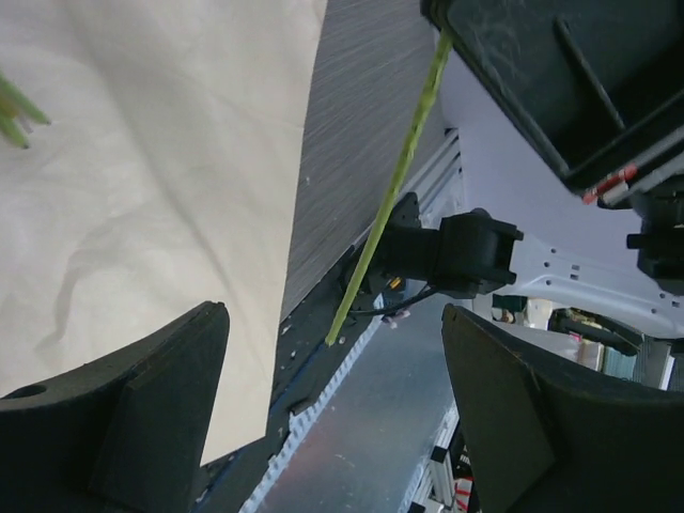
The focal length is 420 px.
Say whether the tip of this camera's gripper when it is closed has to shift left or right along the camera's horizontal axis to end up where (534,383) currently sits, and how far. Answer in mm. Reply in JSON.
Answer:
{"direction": "right", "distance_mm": 40}

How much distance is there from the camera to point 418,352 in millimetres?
659

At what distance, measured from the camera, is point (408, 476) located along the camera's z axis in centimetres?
68.4

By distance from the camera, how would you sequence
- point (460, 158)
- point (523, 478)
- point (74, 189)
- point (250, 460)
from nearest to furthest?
point (523, 478) → point (74, 189) → point (250, 460) → point (460, 158)

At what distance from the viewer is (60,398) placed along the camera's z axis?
66mm

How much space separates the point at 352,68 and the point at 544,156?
32.7 cm

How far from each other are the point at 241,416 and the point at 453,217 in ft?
0.937

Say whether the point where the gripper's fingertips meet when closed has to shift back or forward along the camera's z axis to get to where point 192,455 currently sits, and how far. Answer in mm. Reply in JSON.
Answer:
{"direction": "back", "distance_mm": 37}

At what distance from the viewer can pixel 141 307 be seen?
25.7 centimetres

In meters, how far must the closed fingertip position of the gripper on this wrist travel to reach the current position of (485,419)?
0.063

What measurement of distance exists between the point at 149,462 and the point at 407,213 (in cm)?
49.6

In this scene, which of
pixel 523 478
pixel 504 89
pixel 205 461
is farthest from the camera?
pixel 205 461

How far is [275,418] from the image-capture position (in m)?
0.377

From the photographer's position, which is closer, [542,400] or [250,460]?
[542,400]

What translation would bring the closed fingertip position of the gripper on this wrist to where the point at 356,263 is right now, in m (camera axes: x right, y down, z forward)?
(0.018, -0.013, 0.309)

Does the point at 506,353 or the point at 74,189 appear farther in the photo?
the point at 74,189

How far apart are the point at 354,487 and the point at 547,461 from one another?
1.696 ft

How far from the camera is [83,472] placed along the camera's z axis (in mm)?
65

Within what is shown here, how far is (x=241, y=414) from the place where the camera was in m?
0.336

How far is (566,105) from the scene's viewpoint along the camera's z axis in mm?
136

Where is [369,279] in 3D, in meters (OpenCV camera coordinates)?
(0.030, 0.024, 0.480)

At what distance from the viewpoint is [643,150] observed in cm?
13.9

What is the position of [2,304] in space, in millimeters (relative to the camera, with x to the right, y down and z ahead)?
(-161, 21, 197)

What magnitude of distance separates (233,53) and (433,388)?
0.632 m

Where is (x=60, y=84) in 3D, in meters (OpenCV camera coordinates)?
(-0.141, -0.087, 0.207)

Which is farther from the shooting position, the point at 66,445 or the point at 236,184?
the point at 236,184

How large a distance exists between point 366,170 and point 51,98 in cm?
31.7
